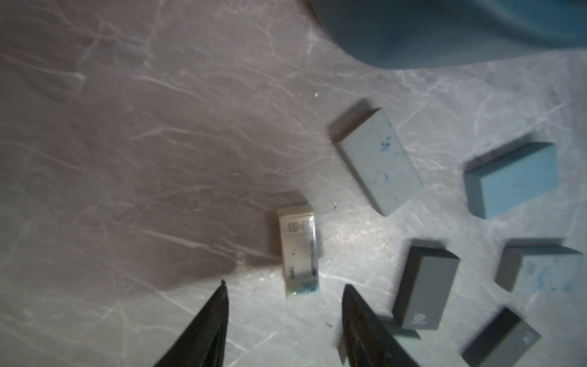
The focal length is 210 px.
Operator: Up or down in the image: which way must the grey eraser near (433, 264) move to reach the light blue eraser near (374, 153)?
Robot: up
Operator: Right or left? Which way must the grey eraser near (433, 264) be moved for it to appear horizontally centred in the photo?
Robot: left
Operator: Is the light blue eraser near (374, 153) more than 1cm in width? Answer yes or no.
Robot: yes
